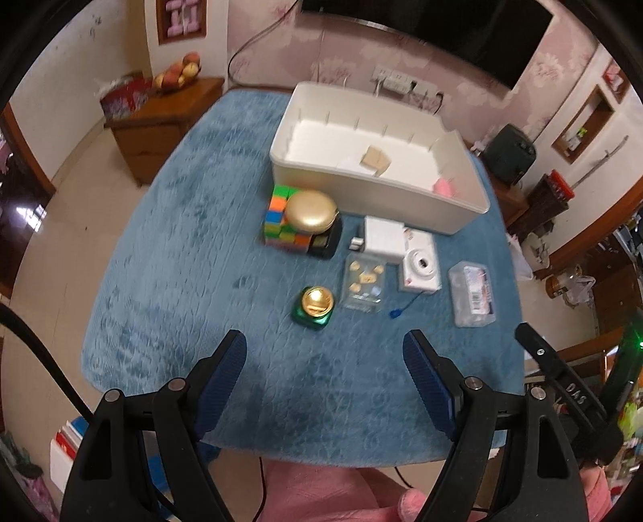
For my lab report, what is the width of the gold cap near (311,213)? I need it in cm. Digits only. 5.5
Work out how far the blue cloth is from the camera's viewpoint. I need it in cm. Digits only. 27.7
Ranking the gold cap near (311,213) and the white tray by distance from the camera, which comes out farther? white tray
